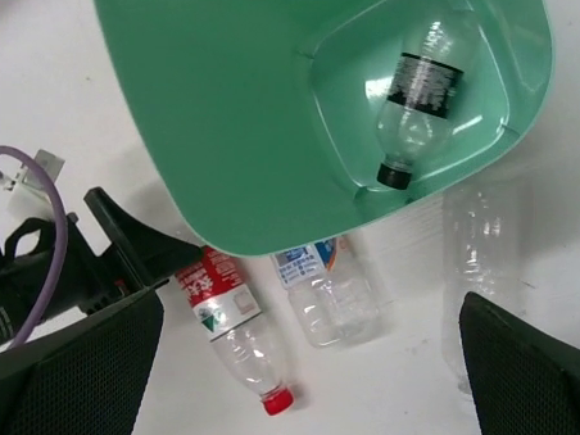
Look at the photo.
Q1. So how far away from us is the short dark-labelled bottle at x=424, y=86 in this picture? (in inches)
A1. I'd estimate 16.8 inches.

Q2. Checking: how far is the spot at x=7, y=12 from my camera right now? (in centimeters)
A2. About 67.5 centimeters from the camera.

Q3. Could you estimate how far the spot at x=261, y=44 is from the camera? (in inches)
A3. Roughly 17.1 inches from the viewpoint.

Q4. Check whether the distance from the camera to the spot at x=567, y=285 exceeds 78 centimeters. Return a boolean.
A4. false

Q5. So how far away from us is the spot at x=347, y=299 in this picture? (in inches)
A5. Somewhere near 20.4 inches.

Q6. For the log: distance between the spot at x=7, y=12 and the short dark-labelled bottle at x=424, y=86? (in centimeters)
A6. Around 55.2 centimeters.

